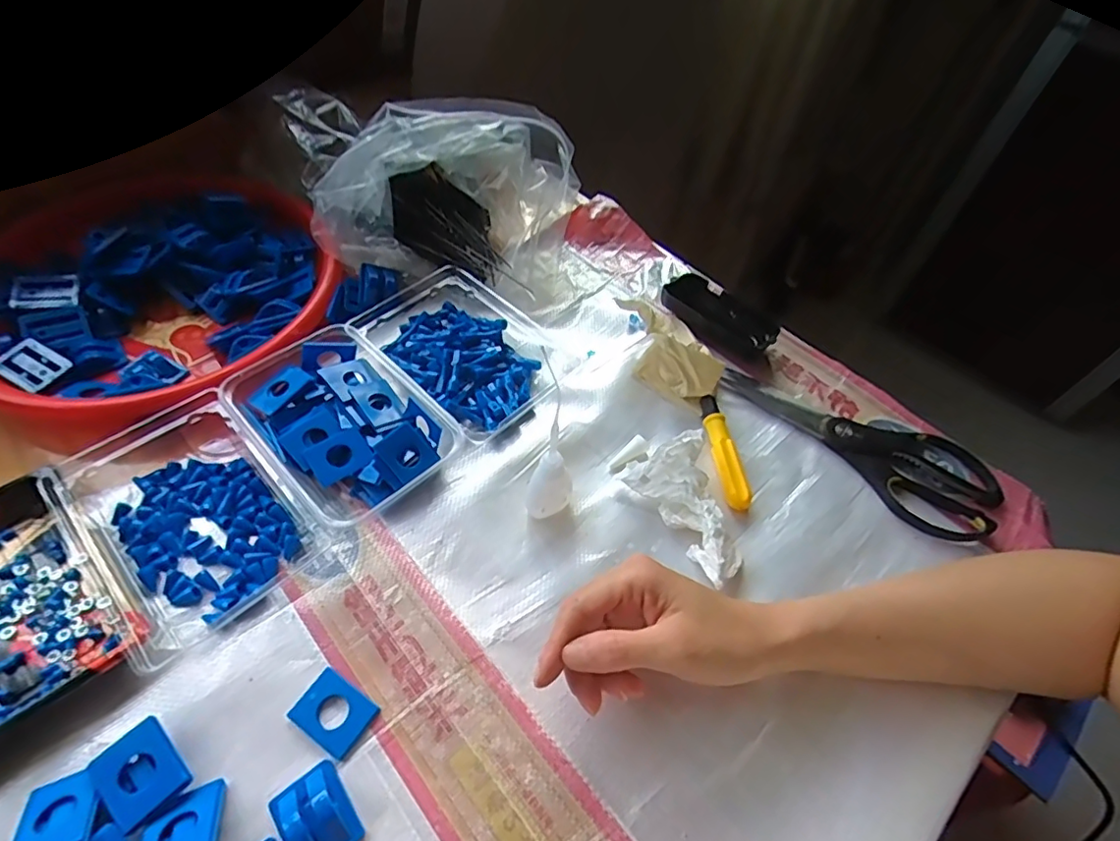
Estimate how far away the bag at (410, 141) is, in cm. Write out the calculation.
Opposite edges: (282, 117), (573, 154)
Real size: about 28.4 cm
Apparent size = sqrt((573 - 282)^2 + (154 - 117)^2) = 293 px
Focal length: about 560 px
Distance = focal length * real size / apparent size = 560 * 28.4 / 293 = 54.3 cm
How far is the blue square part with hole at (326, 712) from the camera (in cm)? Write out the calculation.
Opposite edges: (307, 689), (361, 736)
Real size: about 4.1 cm
Apparent size = sqrt((361 - 307)^2 + (736 - 689)^2) = 72 px
Distance = focal length * real size / apparent size = 560 * 4.1 / 72 = 31.9 cm
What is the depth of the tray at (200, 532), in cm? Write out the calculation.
Opposite edges: (123, 644), (326, 538)
Real size: about 15.5 cm
Apparent size = sqrt((326 - 123)^2 + (644 - 538)^2) = 229 px
Distance = focal length * real size / apparent size = 560 * 15.5 / 229 = 37.9 cm
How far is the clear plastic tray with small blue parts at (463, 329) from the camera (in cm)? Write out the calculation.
Opposite edges: (410, 285), (541, 406)
Real size: about 15.3 cm
Apparent size = sqrt((541 - 410)^2 + (406 - 285)^2) = 178 px
Distance = focal length * real size / apparent size = 560 * 15.3 / 178 = 48.1 cm
